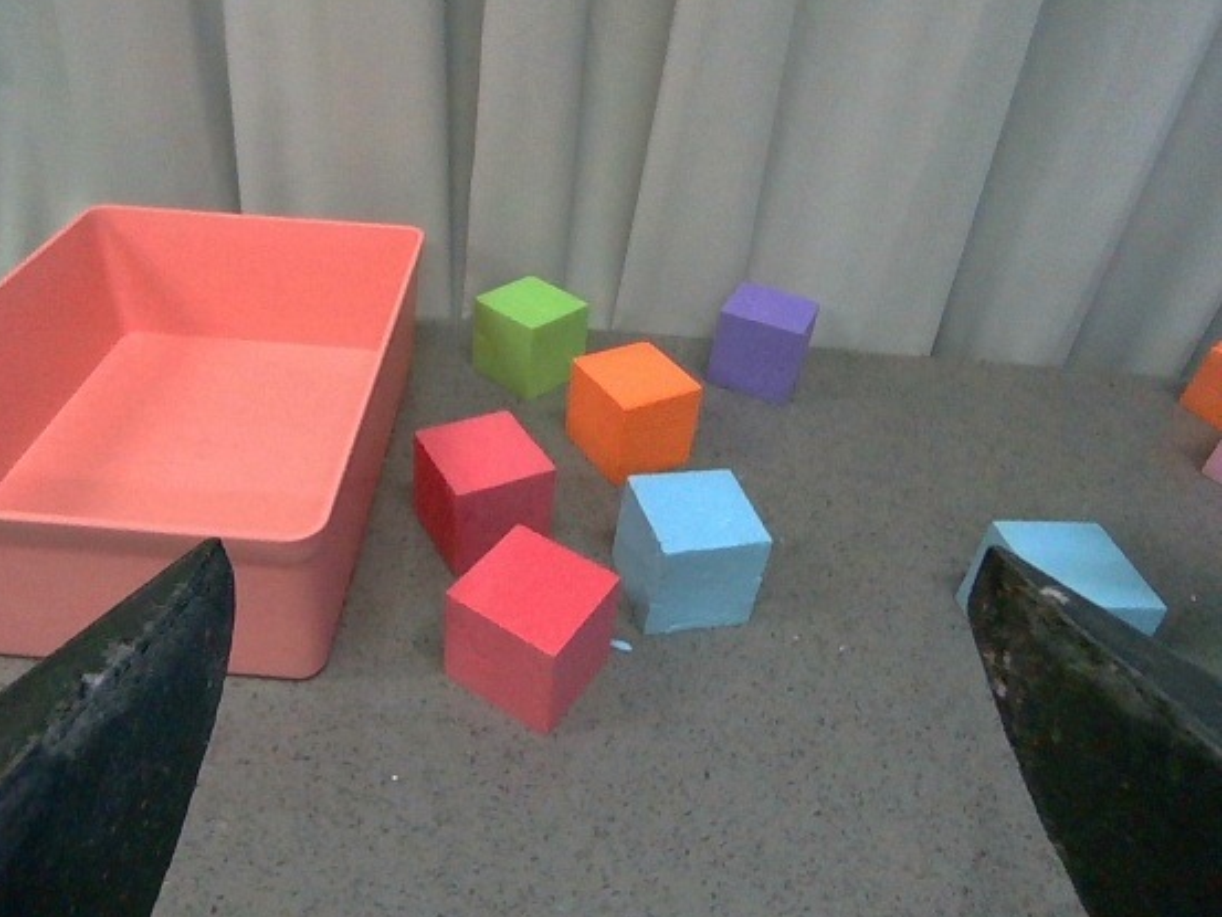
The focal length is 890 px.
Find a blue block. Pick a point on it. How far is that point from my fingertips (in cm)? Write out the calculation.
Where the fingertips would meet: at (590, 598), depth ~ 10.2 cm
Blue block: at (688, 542), depth ~ 43.2 cm
Ahead = object depth - fingertip depth = 43.2 - 10.2 = 33.0 cm
Right of the fingertips ~ 7.7 cm
Down from the fingertips ~ 4.2 cm
Straight-line distance = sqrt(ahead**2 + right**2 + down**2) = sqrt(33.0**2 + 7.7**2 + 4.2**2) = 34.1 cm
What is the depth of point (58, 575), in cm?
38.0
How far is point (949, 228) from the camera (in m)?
0.664
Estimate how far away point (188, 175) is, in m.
0.692
